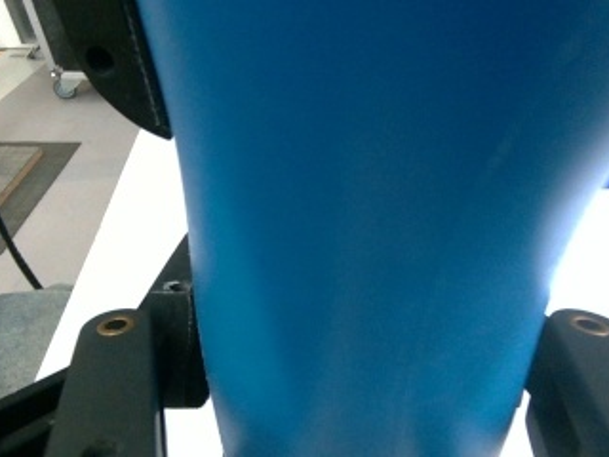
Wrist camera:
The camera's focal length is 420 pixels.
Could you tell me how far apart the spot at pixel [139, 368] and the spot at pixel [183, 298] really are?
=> About 2.2 cm apart.
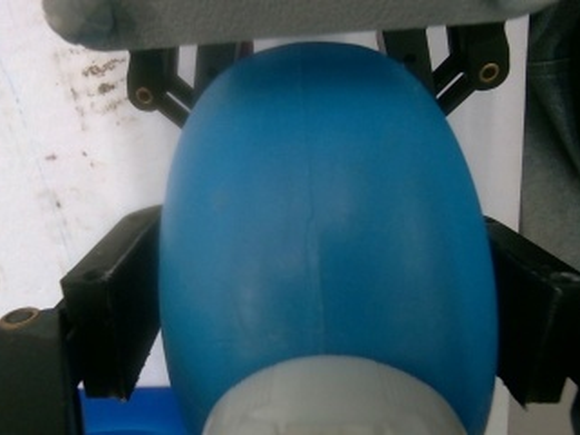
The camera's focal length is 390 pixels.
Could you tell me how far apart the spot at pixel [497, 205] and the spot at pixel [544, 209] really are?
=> About 13.8 cm apart.
